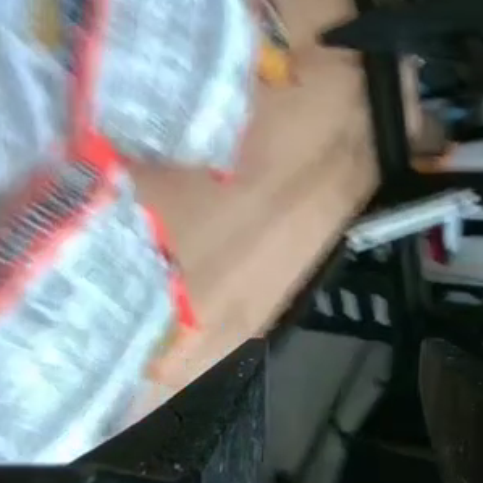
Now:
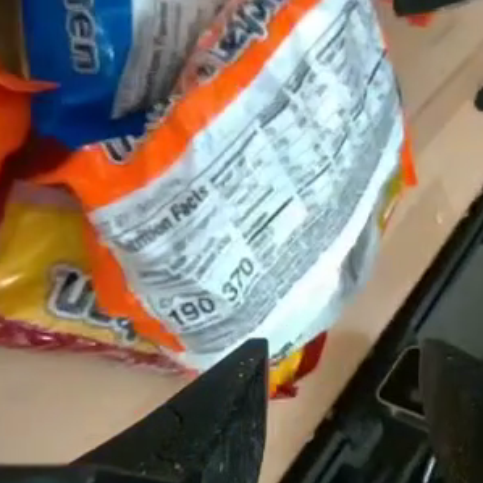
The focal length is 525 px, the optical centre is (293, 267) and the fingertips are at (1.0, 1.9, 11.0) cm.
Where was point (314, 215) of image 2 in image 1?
[65, 395]
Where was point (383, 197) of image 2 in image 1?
[152, 351]
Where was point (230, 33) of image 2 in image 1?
out of view
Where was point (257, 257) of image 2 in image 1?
[6, 440]
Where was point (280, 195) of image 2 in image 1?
[31, 387]
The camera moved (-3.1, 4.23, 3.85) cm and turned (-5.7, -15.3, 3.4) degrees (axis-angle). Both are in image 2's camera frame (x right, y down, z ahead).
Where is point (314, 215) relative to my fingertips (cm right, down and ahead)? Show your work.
In image 1: (65, 395)
Lens distortion: small
Corrected for the turn = (65, 395) rotated by (5.7, 15.3, -3.4) degrees = (226, 342)
Disparity in y = 342 - 215 = 127 px
Pixels from centre = 342 - 267 = 75 px
Depth = (focal length · move down - pixels from centre · move ahead) / disparity = (525 · 4.23 - 75 · 3.85) / 127 = (2220.75 - 288.75) / 127 = 1932 / 127 = 15.2 cm
Right of the camera = (x - centre x) · depth / focal length = (314 - 293) · 15.2 / 525 = 0.6 cm
Down from the camera = (y - centre y) · depth / focal length = (215 - 267) · 15.2 / 525 = -1.5 cm
From the fingertips = (right, down, depth) - fingertips = (0.6, -1.5, 15.2) - (1.0, 1.9, 11.0) = (-0.4, -3.4, 4.2) cm
Between the fingers? no
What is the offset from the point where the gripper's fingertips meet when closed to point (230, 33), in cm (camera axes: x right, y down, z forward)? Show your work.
In image 1: out of view, so can't triangulate
Depth ≈ 12.8 cm
Right of the camera = (x - centre x) · depth / focal length = (230 - 293) · 12.8 / 525 = -1.5 cm
Down from the camera = (y - centre y) · depth / focal length = (33 - 267) · 12.8 / 525 = -5.7 cm
From the fingertips = (right, down, depth) - fingertips = (-1.5, -5.7, 12.8) - (1.0, 1.9, 11.0) = (-2.5, -7.6, 1.8) cm
Between the fingers? no
